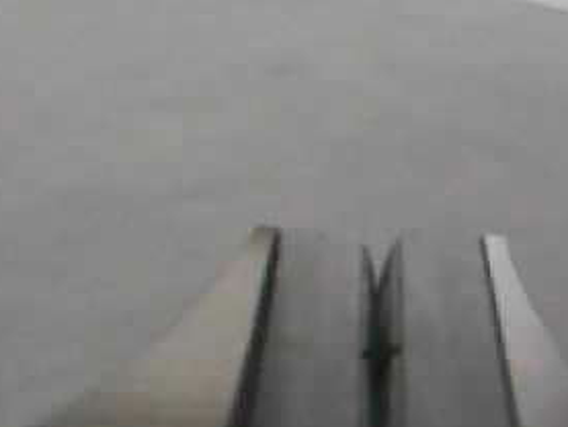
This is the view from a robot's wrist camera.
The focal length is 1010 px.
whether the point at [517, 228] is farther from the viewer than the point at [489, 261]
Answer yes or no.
yes
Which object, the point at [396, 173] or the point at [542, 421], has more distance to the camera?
the point at [396, 173]
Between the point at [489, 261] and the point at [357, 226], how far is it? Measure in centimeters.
~30.0 centimetres
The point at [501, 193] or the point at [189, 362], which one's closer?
the point at [189, 362]
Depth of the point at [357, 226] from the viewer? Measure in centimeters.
~41.8 centimetres
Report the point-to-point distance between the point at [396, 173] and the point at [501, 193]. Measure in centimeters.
~4.8 centimetres
